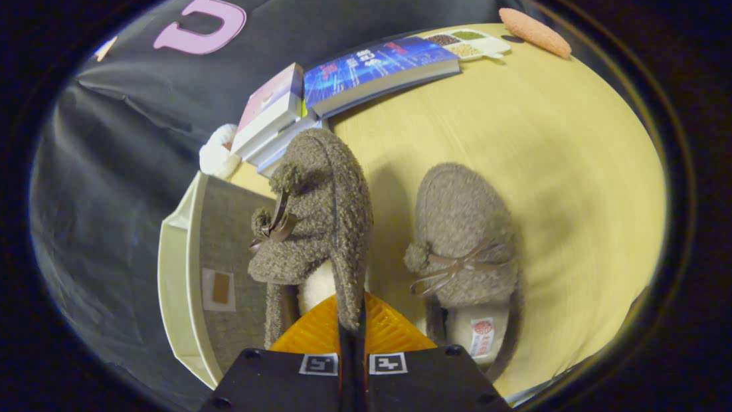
Q: Point to the open storage box, then give the depth in centimetres.
A: (179, 278), 22 cm
Q: is the surface at (374, 73) nearer to camera compared to the surface at (485, 155)
A: no
Q: Give the depth of the surface at (474, 275) relative to the camera. No need to be exact. Use a full sentence.
A: The surface at (474, 275) appears at a camera distance of 12 cm.
